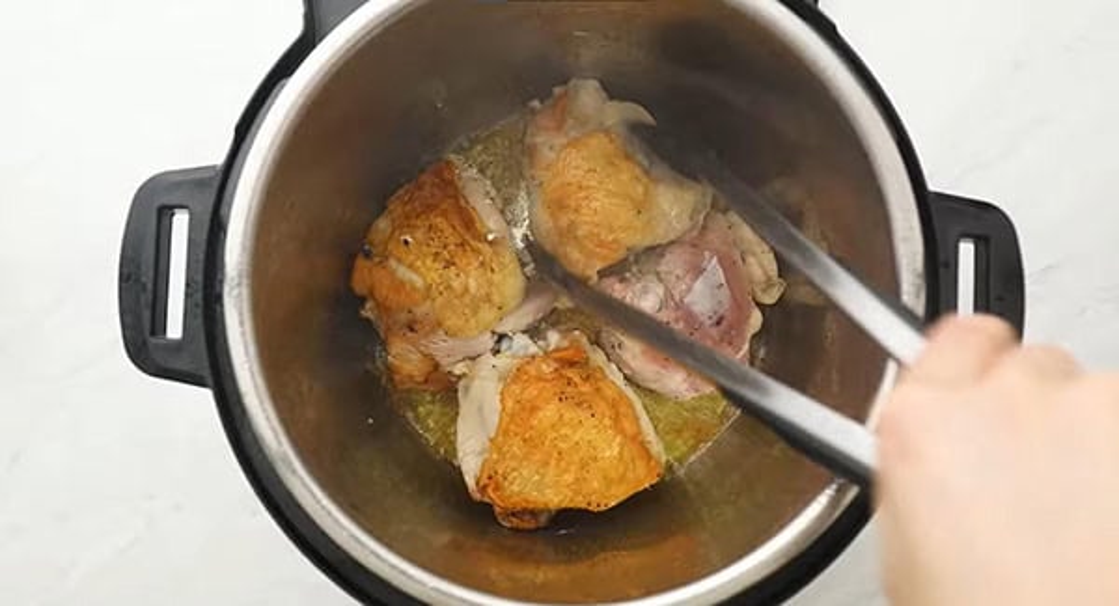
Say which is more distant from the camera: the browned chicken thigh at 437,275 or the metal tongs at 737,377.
The browned chicken thigh, by depth.
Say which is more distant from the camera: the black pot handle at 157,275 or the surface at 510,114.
The surface at 510,114, by depth.
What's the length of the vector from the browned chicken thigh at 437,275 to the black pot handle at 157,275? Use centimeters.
The distance is about 13.3 cm.
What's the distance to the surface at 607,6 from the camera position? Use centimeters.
About 87.3 cm from the camera.
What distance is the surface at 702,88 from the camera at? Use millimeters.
909 mm from the camera.
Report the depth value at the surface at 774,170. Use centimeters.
89.8 cm.
